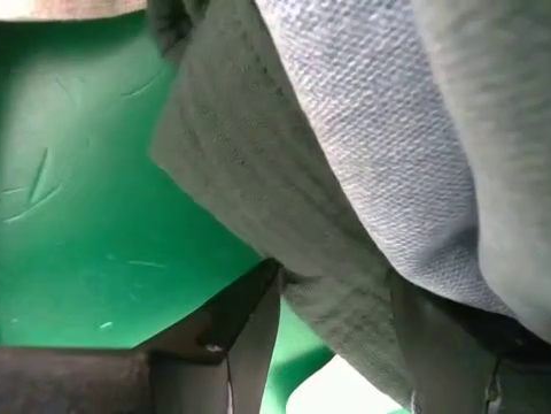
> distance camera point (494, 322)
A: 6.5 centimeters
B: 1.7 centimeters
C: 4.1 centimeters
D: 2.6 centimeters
A
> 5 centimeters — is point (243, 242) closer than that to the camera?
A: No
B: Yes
A
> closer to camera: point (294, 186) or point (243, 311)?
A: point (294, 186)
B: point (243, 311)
B
